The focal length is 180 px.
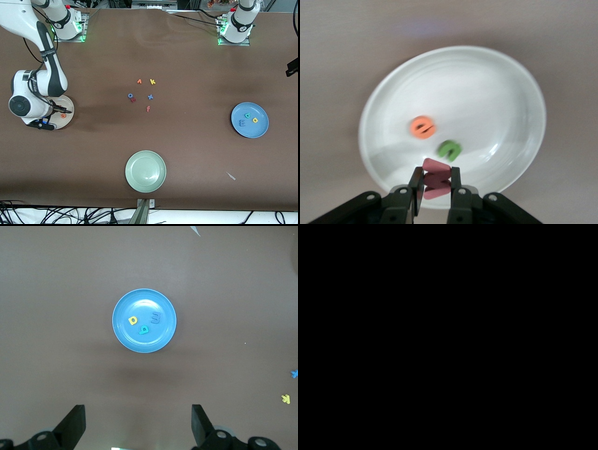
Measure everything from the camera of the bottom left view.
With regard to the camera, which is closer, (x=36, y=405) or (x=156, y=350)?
(x=156, y=350)

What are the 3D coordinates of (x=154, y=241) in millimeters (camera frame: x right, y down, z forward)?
(13, -295, 536)

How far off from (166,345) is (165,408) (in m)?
0.224

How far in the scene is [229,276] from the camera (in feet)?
1.815

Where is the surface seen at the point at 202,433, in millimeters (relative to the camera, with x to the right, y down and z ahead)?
(34, 60, 117)

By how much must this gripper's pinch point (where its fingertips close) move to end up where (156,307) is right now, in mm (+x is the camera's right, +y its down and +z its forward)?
(30, -163, 401)

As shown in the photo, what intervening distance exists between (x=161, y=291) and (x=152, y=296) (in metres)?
0.036

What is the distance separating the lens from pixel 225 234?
0.531m

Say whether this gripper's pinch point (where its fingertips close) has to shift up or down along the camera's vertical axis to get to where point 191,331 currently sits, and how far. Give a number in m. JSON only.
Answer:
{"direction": "up", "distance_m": 0.089}

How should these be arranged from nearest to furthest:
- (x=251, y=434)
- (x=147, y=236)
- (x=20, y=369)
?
1. (x=147, y=236)
2. (x=20, y=369)
3. (x=251, y=434)

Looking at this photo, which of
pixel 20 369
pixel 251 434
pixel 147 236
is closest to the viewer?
pixel 147 236

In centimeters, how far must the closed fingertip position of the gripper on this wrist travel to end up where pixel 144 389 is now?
46.8

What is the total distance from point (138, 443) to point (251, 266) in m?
0.705

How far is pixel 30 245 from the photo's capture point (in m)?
0.540

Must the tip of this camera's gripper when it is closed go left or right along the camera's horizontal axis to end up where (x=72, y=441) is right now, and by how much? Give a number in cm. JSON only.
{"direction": "left", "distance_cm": 4.5}

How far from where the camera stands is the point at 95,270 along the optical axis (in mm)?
551

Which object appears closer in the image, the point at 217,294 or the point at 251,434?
the point at 217,294

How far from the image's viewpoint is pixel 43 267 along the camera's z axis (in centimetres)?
55.1

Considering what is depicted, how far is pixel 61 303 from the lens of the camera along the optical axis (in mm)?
570

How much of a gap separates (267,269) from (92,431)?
80.0cm

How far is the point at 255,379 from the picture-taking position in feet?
2.010

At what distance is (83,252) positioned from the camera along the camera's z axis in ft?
1.780

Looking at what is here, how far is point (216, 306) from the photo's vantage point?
22.44 inches

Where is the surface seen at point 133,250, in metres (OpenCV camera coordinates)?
(-0.051, -0.269, 0.541)

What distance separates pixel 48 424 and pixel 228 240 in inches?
33.87

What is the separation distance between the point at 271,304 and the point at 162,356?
1.264 ft

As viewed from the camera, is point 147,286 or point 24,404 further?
point 24,404
